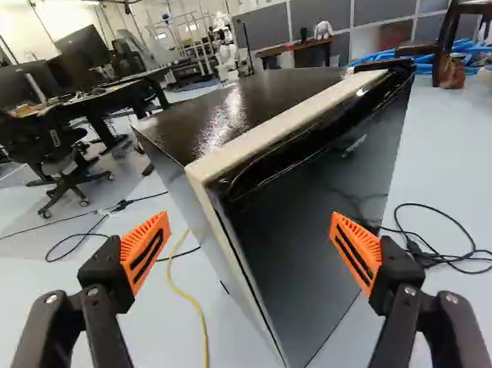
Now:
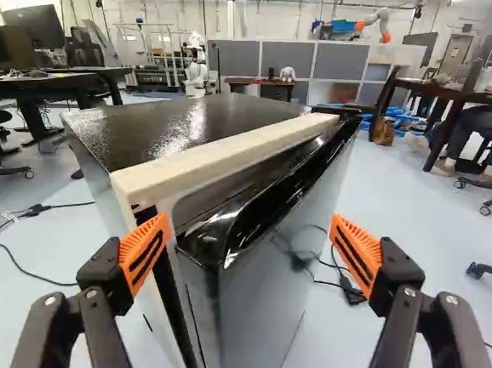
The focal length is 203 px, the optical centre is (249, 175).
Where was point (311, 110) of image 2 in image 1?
[354, 70]
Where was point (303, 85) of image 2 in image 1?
[343, 38]
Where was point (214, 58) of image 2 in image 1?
[242, 34]
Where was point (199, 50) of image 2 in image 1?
[225, 30]
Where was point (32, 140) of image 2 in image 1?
[106, 148]
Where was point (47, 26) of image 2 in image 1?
[93, 46]
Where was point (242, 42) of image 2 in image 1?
[267, 8]
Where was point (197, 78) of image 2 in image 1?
[228, 60]
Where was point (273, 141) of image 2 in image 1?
[315, 114]
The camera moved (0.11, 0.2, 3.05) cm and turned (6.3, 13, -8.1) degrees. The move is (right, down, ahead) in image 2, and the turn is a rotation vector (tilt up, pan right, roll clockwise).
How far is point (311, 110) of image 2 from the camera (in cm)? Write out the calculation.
Match in image 1: (354, 70)
Lens distortion: small
Corrected for the turn = (354, 70) rotated by (-6.3, -13, 8.1) degrees = (308, 115)
Shift in y = 115 - 110 = 5 px, too small to triangulate
Depth by eye ~ 46.9 cm
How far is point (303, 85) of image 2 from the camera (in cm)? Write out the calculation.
Match in image 1: (343, 38)
Lens distortion: small
Corrected for the turn = (343, 38) rotated by (-6.3, -13, 8.1) degrees = (302, 87)
Shift in y = 87 - 85 = 2 px, too small to triangulate
Depth by eye ~ 340.5 cm
